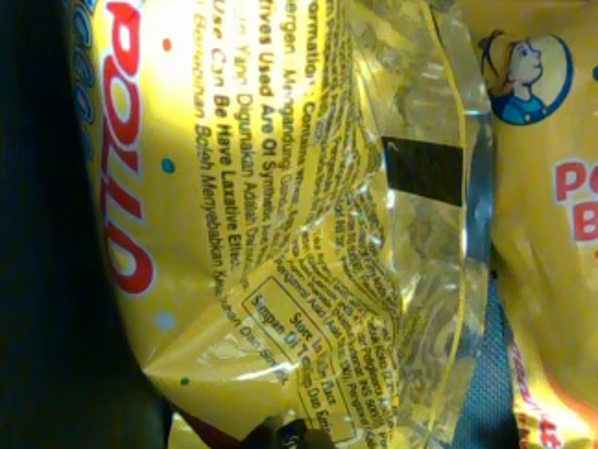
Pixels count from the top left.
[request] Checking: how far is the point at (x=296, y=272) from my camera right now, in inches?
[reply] It's roughly 3.0 in from the lens.
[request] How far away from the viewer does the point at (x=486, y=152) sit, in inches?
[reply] 3.1 in from the camera.
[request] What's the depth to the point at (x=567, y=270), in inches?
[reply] 3.1 in.
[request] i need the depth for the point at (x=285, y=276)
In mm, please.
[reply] 76 mm from the camera.
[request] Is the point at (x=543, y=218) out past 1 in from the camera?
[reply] yes
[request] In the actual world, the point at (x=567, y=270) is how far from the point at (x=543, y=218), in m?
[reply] Straight line: 0.007 m.
